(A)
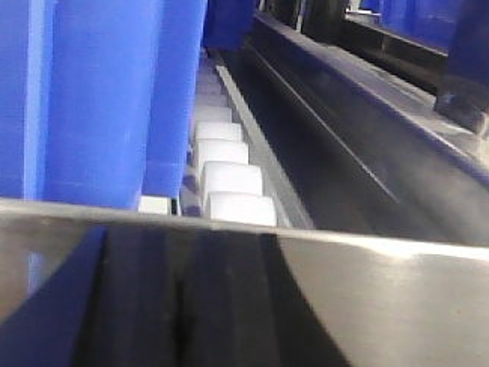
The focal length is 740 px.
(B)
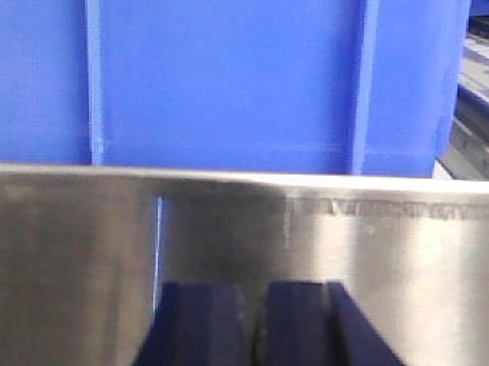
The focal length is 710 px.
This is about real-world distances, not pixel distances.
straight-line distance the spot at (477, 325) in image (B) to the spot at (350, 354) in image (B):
12.6 centimetres
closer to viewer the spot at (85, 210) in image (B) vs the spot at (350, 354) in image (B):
The spot at (350, 354) in image (B)
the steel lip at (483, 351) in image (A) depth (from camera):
18.6 centimetres
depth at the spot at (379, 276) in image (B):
20.4 centimetres
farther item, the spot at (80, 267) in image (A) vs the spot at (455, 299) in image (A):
The spot at (455, 299) in image (A)
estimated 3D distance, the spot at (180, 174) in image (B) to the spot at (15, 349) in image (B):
6.8 centimetres
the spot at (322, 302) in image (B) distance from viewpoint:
10.4 centimetres
